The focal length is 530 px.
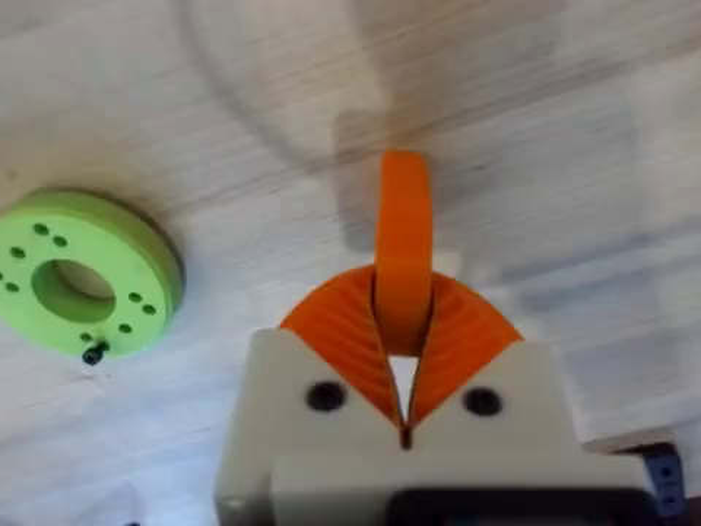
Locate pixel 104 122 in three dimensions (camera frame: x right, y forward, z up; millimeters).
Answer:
(-103, 232, 59)

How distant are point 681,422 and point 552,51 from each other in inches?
9.93

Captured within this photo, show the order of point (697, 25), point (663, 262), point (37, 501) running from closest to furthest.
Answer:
point (697, 25), point (663, 262), point (37, 501)

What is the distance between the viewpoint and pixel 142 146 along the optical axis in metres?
0.238

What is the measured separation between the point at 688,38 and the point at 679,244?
0.325ft

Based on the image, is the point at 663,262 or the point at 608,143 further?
the point at 663,262

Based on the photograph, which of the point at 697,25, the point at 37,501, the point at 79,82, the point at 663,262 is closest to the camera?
the point at 697,25

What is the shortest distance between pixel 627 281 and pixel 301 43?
19.5 centimetres

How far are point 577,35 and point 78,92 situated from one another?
0.662 feet

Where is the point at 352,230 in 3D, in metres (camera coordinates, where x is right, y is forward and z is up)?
(0.001, 0.256, 0.016)

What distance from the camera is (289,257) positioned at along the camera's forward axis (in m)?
0.267

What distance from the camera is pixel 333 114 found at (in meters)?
0.224

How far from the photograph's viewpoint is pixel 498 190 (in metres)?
0.240

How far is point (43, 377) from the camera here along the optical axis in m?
0.322

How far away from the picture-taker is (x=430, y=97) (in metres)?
0.218

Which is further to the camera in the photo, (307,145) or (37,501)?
(37,501)

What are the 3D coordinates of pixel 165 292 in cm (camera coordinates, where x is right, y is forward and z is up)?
(-8.7, 26.0, -1.4)

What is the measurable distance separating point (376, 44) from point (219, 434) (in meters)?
0.254

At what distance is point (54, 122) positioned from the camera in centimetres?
23.4

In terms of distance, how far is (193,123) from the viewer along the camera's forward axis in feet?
0.756

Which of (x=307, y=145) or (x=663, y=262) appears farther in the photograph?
(x=663, y=262)

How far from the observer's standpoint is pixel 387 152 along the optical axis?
21.9cm

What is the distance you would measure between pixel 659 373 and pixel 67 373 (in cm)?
34.1
